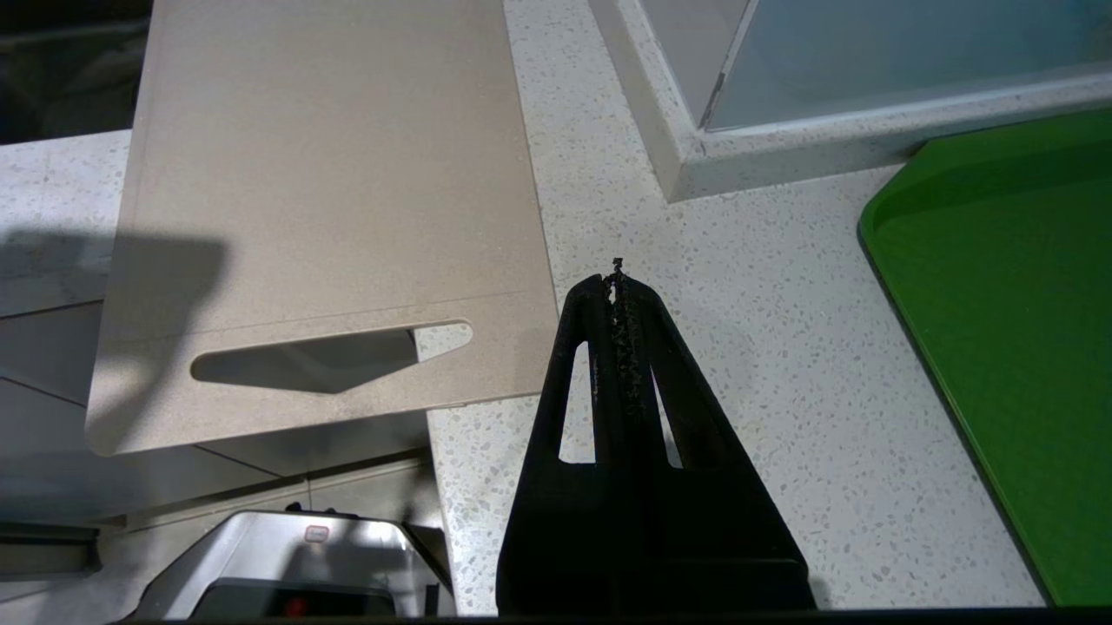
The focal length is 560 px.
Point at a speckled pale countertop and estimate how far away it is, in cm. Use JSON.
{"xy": [783, 365], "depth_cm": 30.3}
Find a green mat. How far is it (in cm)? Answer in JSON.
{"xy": [1009, 303], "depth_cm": 32.8}
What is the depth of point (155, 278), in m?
0.314
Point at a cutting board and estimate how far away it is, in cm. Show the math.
Pixel: (331, 174)
Endpoints: (117, 226), (542, 226)
Size in pixels = 542 - 117 = 425 px
Real size: about 25.2 cm
Distance from the camera = focal length * real size / size in pixels = 560 * 25.2 / 425 = 33.2 cm
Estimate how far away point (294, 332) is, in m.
0.304
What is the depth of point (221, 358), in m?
0.302
